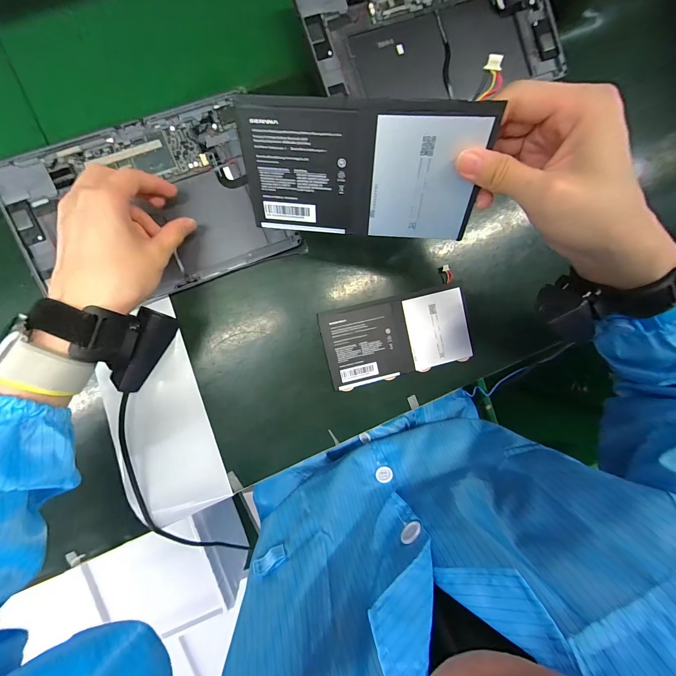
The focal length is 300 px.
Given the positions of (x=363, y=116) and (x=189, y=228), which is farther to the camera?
(x=189, y=228)

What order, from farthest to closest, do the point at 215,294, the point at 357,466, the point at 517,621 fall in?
1. the point at 357,466
2. the point at 215,294
3. the point at 517,621

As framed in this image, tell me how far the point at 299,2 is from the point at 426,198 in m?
0.248

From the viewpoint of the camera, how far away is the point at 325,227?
252 millimetres

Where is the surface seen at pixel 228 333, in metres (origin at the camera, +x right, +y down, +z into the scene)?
(-0.119, -0.004, 0.325)

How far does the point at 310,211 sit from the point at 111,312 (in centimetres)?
16.3

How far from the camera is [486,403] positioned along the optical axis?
52.0 centimetres

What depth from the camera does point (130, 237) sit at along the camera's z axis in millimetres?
221

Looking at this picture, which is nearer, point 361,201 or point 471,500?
point 361,201

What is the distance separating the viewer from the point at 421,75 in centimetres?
30.7

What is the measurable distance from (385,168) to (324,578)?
1.052 ft

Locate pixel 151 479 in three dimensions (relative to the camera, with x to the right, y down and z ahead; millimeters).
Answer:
(-189, 143, 304)

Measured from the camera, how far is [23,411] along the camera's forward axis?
0.589 feet

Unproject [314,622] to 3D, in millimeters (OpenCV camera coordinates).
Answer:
(-17, 208, 219)

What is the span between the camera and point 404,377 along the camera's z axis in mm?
350

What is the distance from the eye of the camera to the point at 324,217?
9.65 inches

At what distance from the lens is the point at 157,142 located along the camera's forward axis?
300 mm

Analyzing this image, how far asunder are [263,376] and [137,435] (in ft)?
0.442

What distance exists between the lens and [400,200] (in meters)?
0.228

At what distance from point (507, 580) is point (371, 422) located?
0.195 m

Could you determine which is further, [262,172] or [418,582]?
[262,172]

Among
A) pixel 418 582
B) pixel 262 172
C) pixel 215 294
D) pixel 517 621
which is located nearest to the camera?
pixel 517 621

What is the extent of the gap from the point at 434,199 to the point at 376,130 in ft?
0.211
